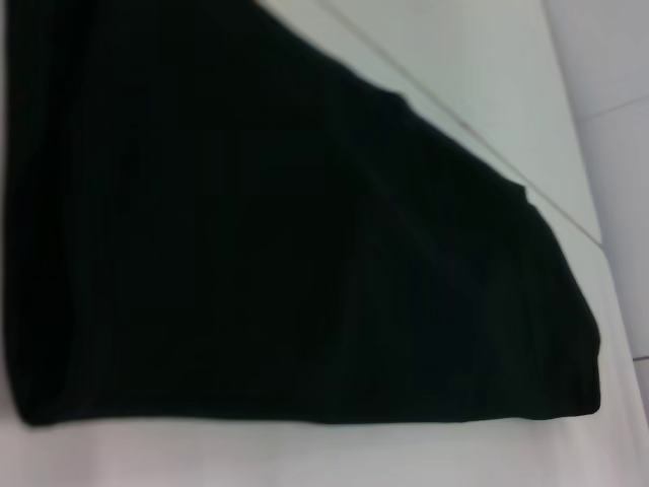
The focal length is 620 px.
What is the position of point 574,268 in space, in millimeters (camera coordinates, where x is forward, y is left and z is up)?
(722, -298, -25)

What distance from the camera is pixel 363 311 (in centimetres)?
31.2

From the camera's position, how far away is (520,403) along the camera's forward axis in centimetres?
45.6

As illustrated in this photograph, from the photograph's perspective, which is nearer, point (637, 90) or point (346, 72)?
point (346, 72)

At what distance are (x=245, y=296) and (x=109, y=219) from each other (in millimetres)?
66

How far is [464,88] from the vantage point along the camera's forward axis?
1.882 ft

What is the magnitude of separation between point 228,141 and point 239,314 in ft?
0.245

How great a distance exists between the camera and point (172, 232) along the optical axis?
223mm

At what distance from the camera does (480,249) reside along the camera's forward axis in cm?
46.7

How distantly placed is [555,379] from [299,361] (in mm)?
343

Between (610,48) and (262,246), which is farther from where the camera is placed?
(610,48)

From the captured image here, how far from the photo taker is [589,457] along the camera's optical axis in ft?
1.925

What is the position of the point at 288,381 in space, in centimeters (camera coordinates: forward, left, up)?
(25.5, 1.2, -5.6)

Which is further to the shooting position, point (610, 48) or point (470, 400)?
point (610, 48)

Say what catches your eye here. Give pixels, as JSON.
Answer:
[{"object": "dark band", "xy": [255, 234]}]

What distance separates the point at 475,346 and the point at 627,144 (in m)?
0.642

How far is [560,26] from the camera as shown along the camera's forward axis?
100.2cm

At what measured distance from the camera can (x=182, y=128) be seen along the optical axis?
0.793 ft
